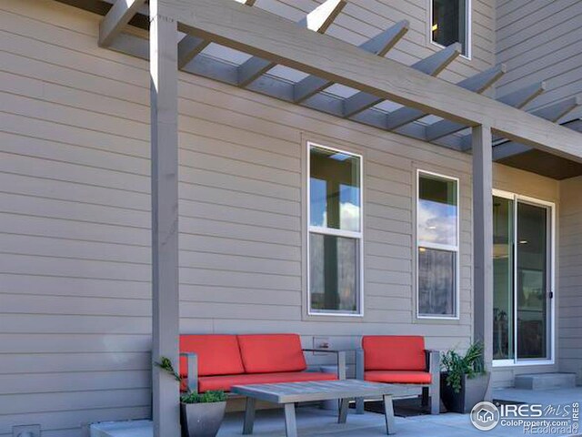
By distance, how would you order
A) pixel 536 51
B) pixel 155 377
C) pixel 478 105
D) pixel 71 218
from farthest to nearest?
pixel 536 51
pixel 478 105
pixel 71 218
pixel 155 377

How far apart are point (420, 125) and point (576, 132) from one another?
1.53 metres

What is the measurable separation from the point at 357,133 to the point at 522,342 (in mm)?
3581

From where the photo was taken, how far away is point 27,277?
12.9ft

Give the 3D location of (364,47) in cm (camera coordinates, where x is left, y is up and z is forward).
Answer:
(-56, 131, 464)

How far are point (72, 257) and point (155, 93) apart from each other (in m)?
1.37

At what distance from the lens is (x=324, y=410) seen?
505 cm

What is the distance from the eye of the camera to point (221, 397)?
357 cm

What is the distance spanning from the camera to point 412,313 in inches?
245

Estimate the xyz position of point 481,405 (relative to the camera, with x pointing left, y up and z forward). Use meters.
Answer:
(-1.55, -1.52, 4.93)

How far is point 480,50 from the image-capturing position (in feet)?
23.8

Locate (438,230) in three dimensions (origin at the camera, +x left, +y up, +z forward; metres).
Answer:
(-1.62, -0.13, 6.63)

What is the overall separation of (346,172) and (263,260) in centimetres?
133

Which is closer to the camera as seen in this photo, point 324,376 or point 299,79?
point 324,376

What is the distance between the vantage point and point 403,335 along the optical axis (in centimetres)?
598

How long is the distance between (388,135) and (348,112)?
67 centimetres

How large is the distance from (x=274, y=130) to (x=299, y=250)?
1082 millimetres

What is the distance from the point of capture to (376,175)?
19.8ft

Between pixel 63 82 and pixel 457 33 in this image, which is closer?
pixel 63 82

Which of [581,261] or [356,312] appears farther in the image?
[581,261]

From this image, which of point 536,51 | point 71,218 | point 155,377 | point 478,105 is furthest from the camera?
point 536,51

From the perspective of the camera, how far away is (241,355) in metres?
4.67

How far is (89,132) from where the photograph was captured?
4.27 meters
